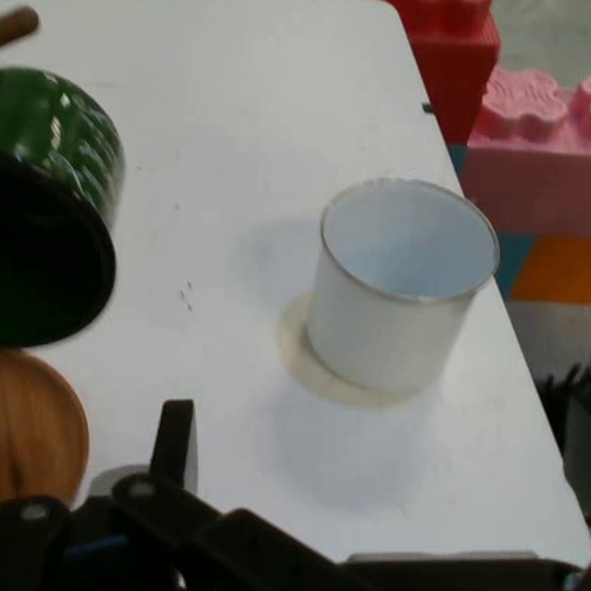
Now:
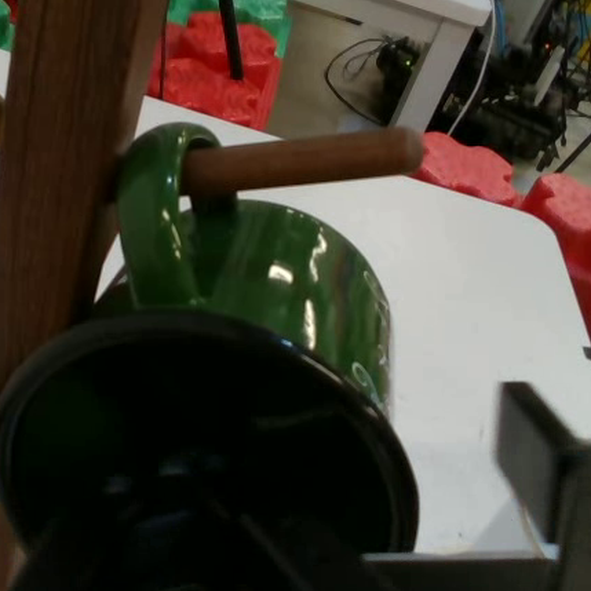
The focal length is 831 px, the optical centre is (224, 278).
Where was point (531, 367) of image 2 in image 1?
[377, 132]
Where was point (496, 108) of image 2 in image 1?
out of view
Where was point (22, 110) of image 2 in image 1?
out of view
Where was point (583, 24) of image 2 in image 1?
out of view
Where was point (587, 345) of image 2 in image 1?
[425, 101]
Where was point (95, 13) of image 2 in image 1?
out of view
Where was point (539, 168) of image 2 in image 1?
out of view
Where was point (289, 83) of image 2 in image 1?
out of view
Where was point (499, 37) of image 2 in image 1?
out of view
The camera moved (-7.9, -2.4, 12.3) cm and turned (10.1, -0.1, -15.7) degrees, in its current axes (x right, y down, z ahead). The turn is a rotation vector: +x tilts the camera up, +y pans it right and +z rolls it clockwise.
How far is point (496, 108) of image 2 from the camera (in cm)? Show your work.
Match in image 1: out of view, so can't triangulate
Depth ≈ 202.9 cm
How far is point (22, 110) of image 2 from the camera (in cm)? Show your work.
Match in image 1: out of view, so can't triangulate
Depth ≈ 16.3 cm
